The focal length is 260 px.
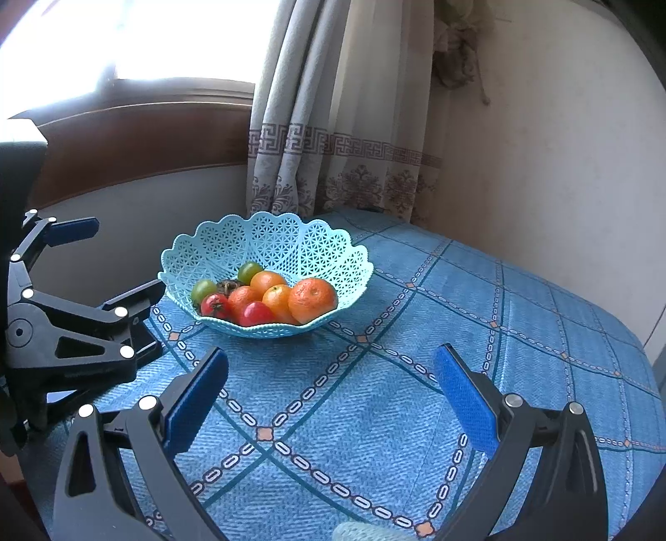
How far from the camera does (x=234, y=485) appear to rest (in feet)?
0.353

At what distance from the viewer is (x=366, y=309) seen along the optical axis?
0.279m

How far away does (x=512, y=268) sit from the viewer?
451mm

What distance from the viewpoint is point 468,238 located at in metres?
1.060

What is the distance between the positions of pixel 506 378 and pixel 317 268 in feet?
0.833

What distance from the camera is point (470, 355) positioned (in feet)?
0.760

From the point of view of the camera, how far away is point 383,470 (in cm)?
13.1

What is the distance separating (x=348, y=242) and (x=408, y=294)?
0.101 metres

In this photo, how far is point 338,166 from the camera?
502mm

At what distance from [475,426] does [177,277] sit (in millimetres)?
265

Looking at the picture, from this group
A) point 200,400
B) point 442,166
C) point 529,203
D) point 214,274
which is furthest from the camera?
point 442,166

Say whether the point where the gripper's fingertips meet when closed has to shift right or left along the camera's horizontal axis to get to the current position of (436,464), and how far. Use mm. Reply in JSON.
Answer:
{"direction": "right", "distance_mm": 73}

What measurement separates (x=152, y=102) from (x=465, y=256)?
663 mm

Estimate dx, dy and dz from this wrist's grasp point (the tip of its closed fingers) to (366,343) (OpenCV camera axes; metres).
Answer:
(0.032, 0.028, 0.105)

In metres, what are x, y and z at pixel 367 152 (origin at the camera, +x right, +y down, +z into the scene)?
(0.094, -0.313, 0.599)

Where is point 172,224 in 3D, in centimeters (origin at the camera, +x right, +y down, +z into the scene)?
(-25.8, -8.3, 35.7)

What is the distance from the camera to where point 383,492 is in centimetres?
11.7

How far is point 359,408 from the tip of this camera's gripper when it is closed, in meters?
0.080

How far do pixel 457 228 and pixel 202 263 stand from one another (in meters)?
1.109

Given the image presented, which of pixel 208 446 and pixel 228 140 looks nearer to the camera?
pixel 208 446

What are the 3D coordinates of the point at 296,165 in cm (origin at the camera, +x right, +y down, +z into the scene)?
(-5.2, -16.7, 36.5)

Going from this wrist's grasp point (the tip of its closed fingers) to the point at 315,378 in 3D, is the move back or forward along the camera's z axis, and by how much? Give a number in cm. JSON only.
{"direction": "forward", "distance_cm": 6.5}

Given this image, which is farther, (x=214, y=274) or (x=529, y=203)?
(x=529, y=203)

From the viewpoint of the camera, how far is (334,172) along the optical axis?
1.660 ft

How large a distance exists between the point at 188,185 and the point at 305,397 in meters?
0.364

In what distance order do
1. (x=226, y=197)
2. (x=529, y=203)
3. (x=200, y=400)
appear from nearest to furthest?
1. (x=200, y=400)
2. (x=226, y=197)
3. (x=529, y=203)

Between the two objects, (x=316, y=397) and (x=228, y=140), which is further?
(x=228, y=140)
